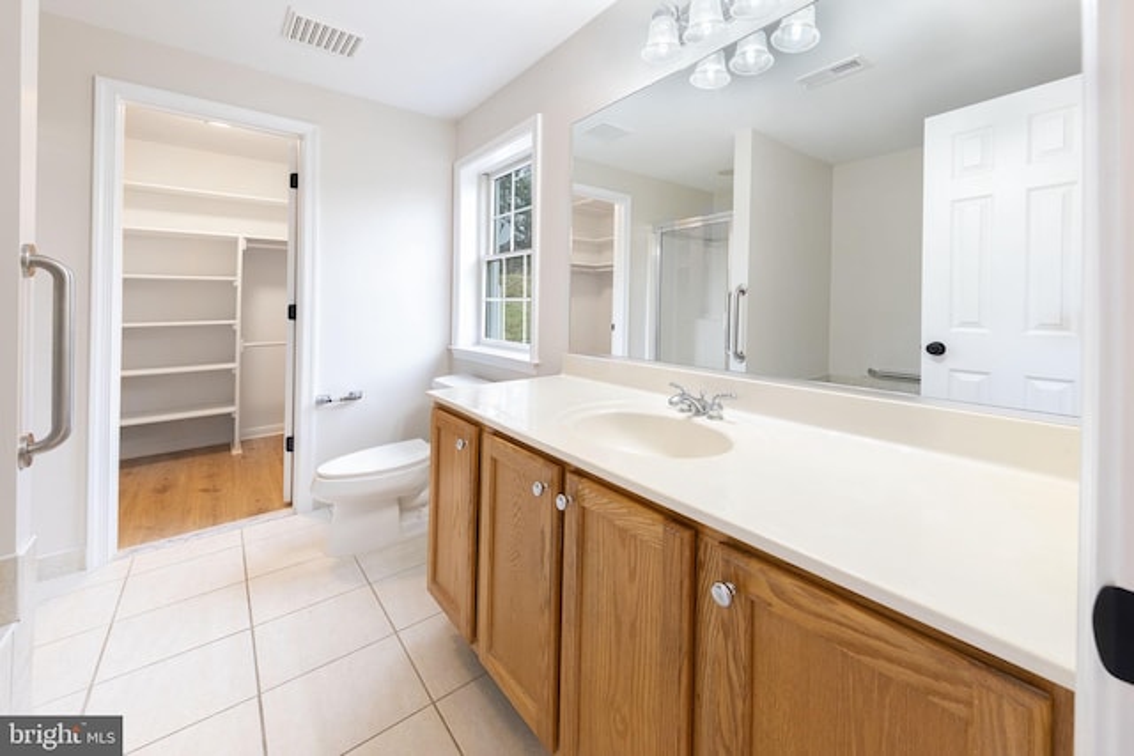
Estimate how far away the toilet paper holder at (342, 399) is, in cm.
258.6
